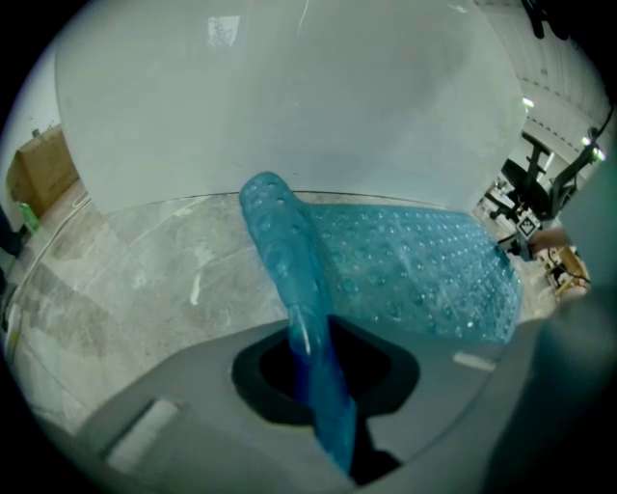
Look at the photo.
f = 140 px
farther from viewpoint the surface at (221, 178) vs the surface at (364, 163) - The surface at (364, 163)
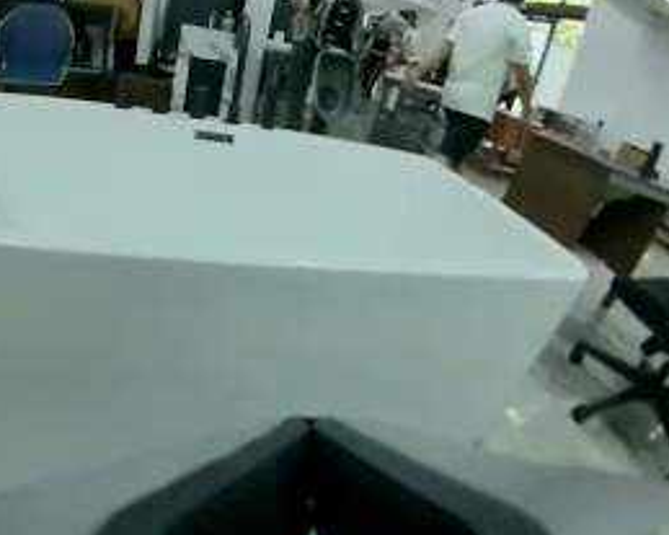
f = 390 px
farther from viewpoint the surface at (504, 16) vs the surface at (414, 272) - The surface at (504, 16)
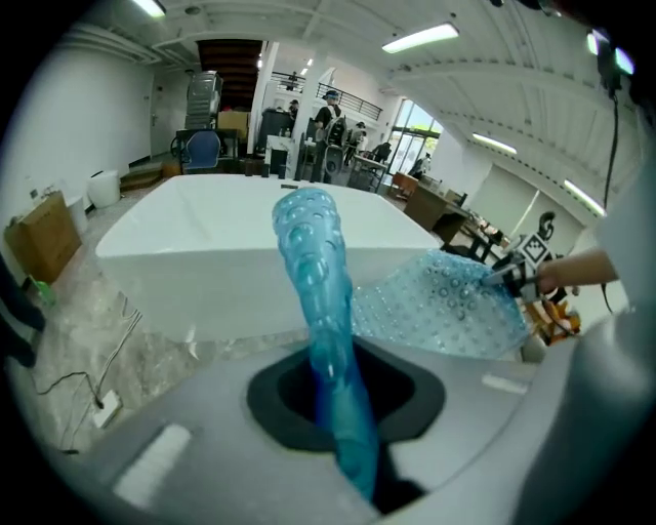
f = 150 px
farther from viewpoint the surface at (445, 216) vs the surface at (368, 261) - The surface at (445, 216)
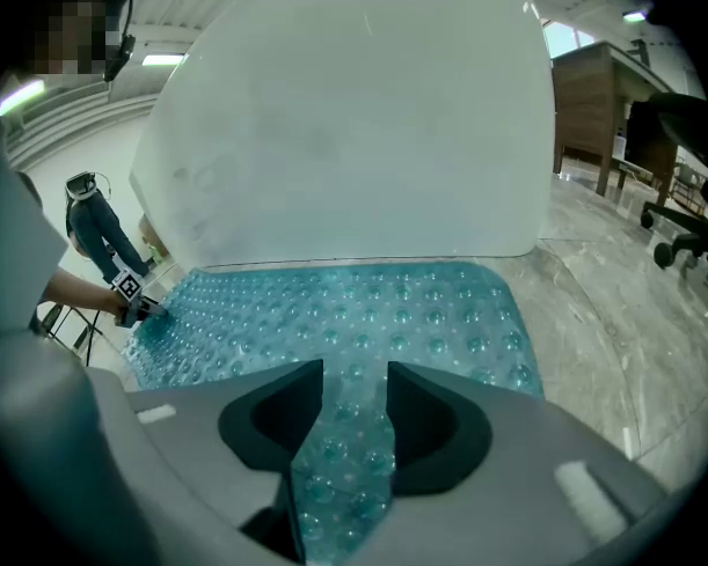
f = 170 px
farther from viewpoint the surface at (299, 265) vs the surface at (268, 199) - The surface at (299, 265)
